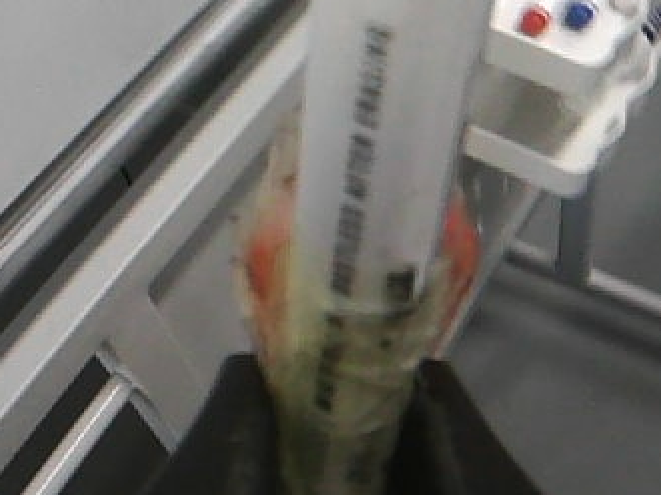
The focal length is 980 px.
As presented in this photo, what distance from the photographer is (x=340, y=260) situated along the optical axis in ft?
0.300

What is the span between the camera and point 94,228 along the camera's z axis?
0.307 metres

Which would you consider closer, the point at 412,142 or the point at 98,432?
the point at 412,142

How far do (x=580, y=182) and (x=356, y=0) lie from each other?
49.1 centimetres

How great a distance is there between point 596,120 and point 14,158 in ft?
1.274

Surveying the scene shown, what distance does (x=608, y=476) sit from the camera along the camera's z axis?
41.12 inches

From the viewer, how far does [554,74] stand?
18.67 inches

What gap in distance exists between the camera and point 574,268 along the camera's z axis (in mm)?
1117

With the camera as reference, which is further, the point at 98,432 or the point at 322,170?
the point at 98,432

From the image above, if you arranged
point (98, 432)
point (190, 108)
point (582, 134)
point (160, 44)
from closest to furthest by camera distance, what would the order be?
point (160, 44), point (190, 108), point (98, 432), point (582, 134)

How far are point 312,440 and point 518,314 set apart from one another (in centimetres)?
108.2

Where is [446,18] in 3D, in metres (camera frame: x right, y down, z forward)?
(0.009, -0.017, 0.072)

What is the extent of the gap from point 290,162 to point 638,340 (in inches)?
42.79

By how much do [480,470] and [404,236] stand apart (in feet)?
0.071

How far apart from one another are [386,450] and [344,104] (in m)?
0.046

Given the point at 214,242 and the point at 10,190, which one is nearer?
the point at 10,190

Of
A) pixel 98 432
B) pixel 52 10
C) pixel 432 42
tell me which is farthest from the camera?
pixel 98 432

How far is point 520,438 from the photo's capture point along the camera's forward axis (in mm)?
1081

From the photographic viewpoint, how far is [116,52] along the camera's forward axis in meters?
0.275

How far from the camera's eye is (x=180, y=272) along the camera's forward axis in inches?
14.18

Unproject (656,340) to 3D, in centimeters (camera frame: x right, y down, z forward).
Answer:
(36.5, 10.3, 112.0)

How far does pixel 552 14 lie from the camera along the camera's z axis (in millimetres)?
490

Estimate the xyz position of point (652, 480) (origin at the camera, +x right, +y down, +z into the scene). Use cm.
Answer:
(32.8, 23.5, 103.5)
